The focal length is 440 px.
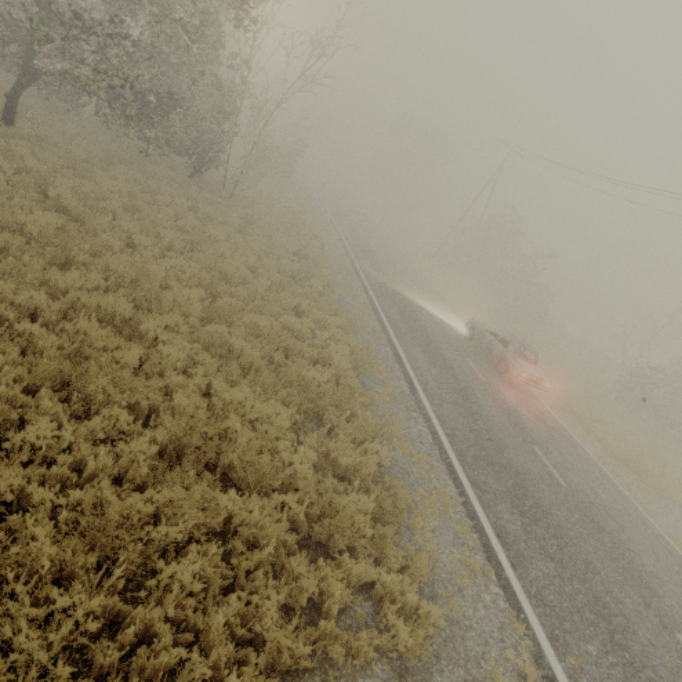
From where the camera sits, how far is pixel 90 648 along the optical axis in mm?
3990

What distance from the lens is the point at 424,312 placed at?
2072cm

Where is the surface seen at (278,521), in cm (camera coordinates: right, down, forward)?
(-89, 247, 624)

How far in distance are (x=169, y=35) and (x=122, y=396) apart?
10638 mm

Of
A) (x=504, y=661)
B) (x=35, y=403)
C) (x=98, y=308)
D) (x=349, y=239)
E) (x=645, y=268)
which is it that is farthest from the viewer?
(x=645, y=268)

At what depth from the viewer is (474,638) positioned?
21.1ft

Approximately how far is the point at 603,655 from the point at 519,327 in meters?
25.9

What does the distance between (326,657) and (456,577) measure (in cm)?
291

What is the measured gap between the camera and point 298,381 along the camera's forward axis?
912cm

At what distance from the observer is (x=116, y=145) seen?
1801cm

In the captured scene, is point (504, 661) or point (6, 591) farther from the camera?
point (504, 661)

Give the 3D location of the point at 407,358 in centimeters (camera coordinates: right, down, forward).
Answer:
(209, 50, 1436)

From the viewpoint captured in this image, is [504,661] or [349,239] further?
[349,239]

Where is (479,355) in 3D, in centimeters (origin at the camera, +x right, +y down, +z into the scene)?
(575, 54, 1915)

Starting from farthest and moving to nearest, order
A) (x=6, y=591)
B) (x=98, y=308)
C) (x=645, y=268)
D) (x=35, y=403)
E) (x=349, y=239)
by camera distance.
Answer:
(x=645, y=268) > (x=349, y=239) > (x=98, y=308) > (x=35, y=403) > (x=6, y=591)

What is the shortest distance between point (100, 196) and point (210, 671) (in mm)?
12133

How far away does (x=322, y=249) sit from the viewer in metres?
20.7

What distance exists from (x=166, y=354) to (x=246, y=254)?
7608 millimetres

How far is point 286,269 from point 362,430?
7868mm

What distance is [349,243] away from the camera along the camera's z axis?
27125 mm

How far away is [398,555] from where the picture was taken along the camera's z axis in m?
6.62

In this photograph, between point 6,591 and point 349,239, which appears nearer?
point 6,591
